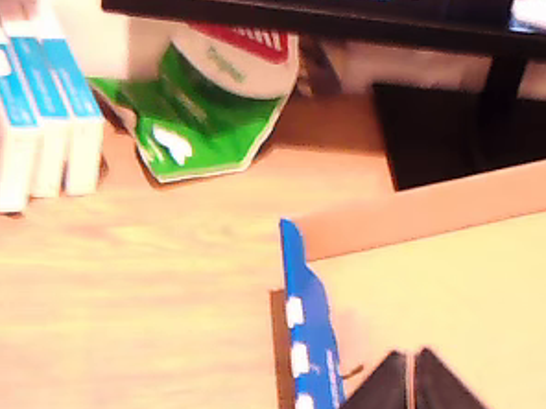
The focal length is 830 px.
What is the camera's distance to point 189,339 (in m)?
0.400

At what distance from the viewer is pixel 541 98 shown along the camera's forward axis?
600mm

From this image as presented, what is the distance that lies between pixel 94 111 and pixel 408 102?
0.225m

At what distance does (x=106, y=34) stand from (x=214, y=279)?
0.674 feet

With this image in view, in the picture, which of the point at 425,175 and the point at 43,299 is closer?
the point at 43,299

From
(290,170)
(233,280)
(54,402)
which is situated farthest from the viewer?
(290,170)

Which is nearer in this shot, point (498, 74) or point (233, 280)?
point (233, 280)

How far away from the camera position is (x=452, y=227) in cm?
37.3

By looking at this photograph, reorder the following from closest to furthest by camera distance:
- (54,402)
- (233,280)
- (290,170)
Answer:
1. (54,402)
2. (233,280)
3. (290,170)

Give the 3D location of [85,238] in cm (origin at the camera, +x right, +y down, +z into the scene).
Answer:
(-9.4, 1.7, 44.5)

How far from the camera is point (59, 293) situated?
1.361ft

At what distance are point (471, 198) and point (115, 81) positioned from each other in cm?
27.4

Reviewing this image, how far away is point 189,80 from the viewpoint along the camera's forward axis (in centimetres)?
53.7

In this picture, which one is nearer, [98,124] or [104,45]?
[98,124]

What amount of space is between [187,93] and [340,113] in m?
0.103

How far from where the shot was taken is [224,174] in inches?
19.59

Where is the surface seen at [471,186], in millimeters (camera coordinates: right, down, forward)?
(87, -8, 359)

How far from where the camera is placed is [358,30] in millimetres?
443

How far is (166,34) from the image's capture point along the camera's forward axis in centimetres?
55.7

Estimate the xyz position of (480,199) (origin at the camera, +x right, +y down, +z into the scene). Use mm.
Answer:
(92, -2, 363)

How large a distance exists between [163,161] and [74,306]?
0.112 meters

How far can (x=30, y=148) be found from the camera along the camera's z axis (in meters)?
0.445
